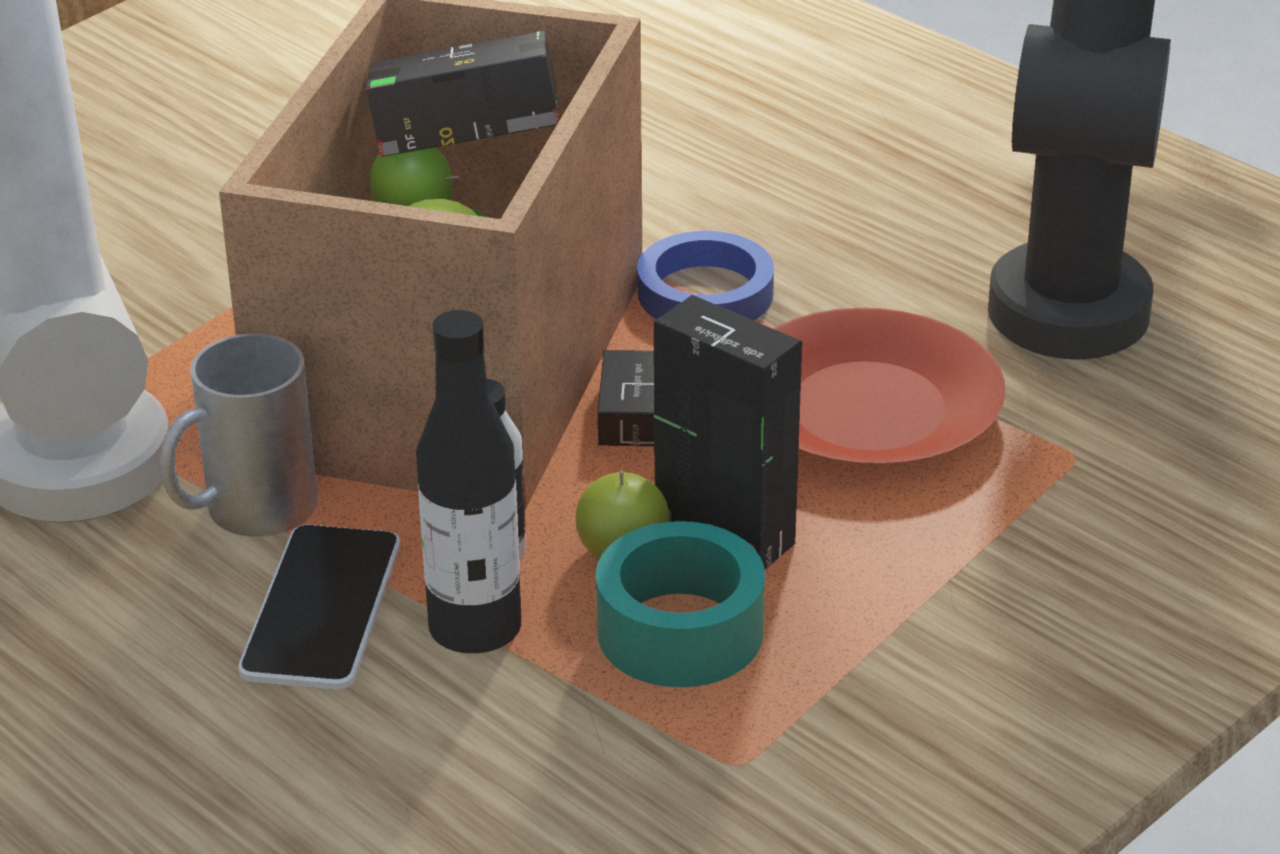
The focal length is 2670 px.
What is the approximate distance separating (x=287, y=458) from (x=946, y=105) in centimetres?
75.5

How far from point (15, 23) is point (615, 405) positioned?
49.1 centimetres

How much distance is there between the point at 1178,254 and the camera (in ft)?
6.774

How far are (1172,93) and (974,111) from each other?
68.44 inches

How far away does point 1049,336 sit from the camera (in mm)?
1939

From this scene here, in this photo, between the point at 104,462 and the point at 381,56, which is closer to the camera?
the point at 104,462

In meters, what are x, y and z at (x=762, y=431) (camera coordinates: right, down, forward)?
(0.077, 0.003, 1.684)

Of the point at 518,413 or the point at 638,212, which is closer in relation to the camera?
the point at 518,413

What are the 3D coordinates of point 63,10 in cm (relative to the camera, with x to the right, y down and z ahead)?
(-43.3, -31.3, 200.7)

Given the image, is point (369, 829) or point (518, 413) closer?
point (369, 829)

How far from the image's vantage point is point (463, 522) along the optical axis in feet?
5.346

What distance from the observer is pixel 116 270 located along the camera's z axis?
205.8 cm

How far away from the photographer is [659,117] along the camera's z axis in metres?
2.243

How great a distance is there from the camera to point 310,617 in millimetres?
1709

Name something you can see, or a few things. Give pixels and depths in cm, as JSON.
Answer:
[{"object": "box", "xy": [463, 94], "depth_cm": 184.9}, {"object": "phone", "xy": [320, 607], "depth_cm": 171.7}]

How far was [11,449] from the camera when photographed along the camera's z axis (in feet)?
5.946

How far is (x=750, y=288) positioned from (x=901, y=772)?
49.9cm

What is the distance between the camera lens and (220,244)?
2.087 meters
